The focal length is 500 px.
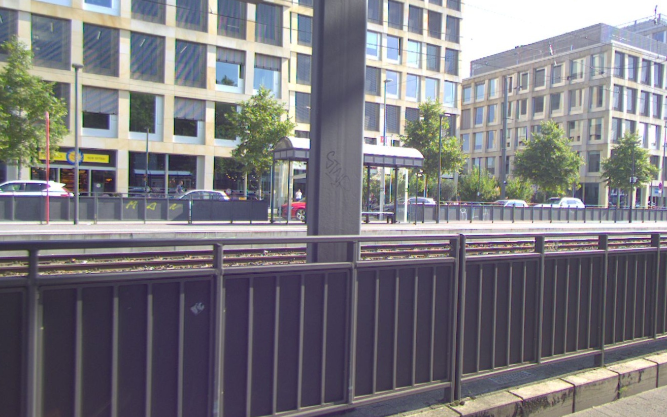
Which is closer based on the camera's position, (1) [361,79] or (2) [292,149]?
(1) [361,79]

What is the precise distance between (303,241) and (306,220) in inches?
4.3

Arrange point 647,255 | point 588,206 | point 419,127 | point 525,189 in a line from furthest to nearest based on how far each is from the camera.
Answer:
point 525,189 → point 419,127 → point 588,206 → point 647,255

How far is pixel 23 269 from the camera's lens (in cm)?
898

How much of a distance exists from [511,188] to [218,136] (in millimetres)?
30049

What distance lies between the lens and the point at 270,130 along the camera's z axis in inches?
1143

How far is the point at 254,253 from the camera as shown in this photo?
11.1m

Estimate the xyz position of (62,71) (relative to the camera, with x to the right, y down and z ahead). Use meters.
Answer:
(-16.39, -7.95, 30.70)

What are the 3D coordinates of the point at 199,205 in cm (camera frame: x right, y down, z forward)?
(-455, -9, 1715)

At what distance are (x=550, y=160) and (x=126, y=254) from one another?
38071mm

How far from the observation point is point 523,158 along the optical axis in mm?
42956

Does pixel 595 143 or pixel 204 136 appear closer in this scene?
pixel 204 136

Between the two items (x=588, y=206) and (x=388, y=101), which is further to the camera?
(x=388, y=101)

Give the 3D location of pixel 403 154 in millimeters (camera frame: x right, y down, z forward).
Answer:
(2692, -1993, 18962)

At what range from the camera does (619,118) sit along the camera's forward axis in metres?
58.7

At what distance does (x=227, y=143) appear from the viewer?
35.8 m

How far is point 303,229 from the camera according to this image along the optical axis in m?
2.57

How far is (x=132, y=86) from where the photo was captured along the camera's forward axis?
3257 centimetres

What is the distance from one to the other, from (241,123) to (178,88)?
7.30 metres

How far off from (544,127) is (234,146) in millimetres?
26754

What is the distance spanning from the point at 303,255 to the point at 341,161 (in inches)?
20.7

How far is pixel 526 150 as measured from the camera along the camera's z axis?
138ft

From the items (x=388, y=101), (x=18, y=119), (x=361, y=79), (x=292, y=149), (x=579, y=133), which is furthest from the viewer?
(x=579, y=133)
